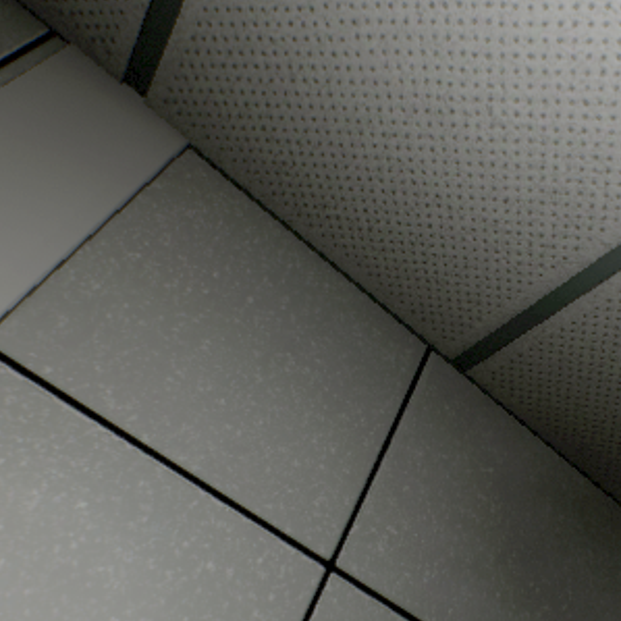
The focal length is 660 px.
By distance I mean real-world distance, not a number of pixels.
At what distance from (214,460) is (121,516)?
211 mm

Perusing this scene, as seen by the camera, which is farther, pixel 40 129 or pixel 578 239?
pixel 40 129

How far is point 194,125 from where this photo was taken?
66.4 inches

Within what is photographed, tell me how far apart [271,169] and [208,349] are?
457 millimetres

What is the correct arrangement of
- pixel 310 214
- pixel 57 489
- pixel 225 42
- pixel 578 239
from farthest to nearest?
pixel 310 214
pixel 225 42
pixel 578 239
pixel 57 489

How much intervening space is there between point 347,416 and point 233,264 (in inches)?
17.2

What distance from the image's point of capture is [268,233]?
68.5 inches

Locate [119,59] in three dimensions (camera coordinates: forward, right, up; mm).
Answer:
(1666, -387, 514)

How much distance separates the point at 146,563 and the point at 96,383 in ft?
1.16

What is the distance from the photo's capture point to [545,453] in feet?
6.01

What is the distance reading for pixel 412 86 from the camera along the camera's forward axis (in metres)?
1.38

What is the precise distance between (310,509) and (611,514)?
1.04 meters

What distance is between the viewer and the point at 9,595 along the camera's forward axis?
1.09 metres

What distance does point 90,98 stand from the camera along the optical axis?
165 cm

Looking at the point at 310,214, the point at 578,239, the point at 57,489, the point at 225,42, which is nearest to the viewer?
the point at 57,489

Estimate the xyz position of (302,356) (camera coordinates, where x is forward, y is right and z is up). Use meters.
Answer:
(1.60, -0.01, -0.12)

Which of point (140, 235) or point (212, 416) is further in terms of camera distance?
point (140, 235)

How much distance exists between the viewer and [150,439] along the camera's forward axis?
4.37ft

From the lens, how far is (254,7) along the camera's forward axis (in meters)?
1.44

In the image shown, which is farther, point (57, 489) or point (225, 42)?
point (225, 42)

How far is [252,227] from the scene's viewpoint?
1.72 meters

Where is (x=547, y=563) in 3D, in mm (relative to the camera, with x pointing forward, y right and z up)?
(1628, 635, -683)

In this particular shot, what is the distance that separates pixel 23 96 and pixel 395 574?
4.10 ft
